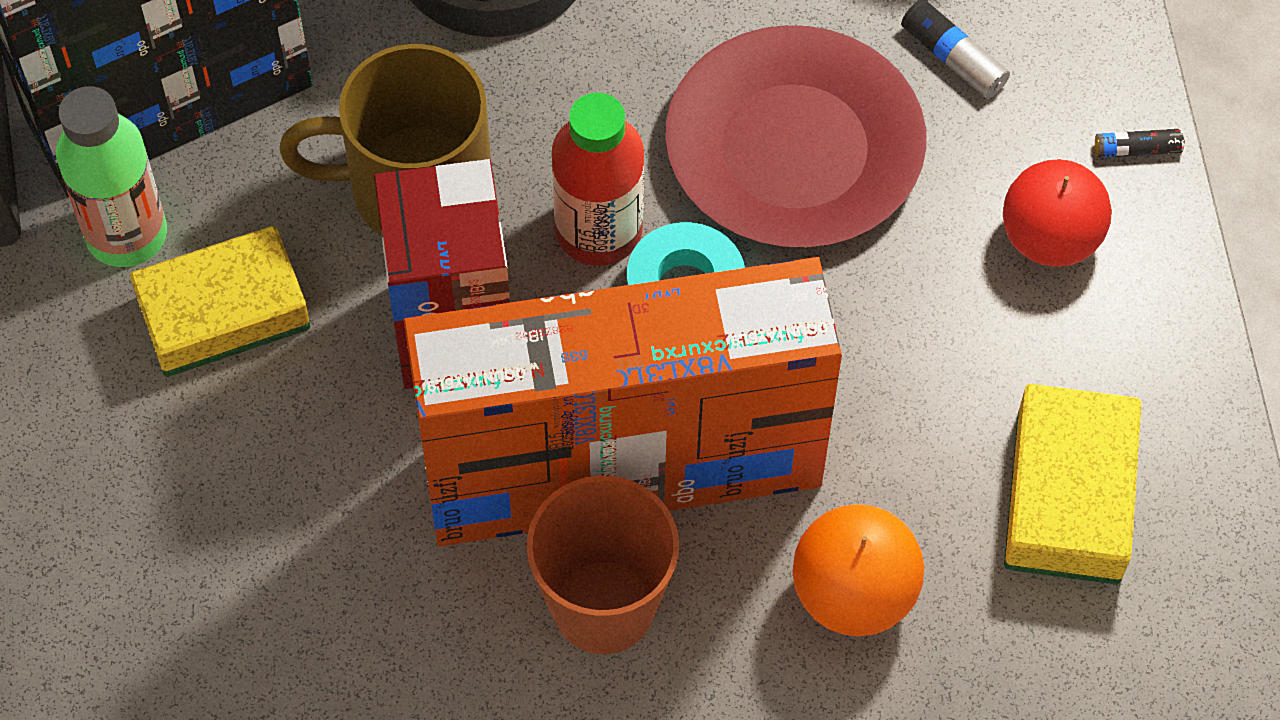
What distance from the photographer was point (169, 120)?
5.157ft

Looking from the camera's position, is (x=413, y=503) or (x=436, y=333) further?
(x=413, y=503)

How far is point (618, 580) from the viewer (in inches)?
57.90

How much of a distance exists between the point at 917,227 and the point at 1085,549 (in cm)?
23.2

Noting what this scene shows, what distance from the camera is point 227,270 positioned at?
152.7 cm

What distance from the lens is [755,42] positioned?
1617 mm

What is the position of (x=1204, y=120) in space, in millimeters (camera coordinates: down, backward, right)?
(-209, -2389, 492)

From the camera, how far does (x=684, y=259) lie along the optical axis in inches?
61.36

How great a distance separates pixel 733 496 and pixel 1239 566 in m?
0.276

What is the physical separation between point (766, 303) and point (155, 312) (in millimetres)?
360

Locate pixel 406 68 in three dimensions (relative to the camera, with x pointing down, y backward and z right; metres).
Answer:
(-0.164, -1.546, -0.132)

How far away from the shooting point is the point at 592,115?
147.1cm

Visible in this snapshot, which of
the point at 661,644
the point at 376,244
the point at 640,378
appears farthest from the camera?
the point at 376,244

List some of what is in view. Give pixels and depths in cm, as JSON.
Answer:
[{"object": "cup", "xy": [603, 560], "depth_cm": 147.4}]

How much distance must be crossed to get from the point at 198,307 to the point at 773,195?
334 millimetres

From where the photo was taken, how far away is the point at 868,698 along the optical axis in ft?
4.741

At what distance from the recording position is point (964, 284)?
1560 millimetres

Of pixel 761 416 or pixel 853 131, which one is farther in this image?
pixel 853 131
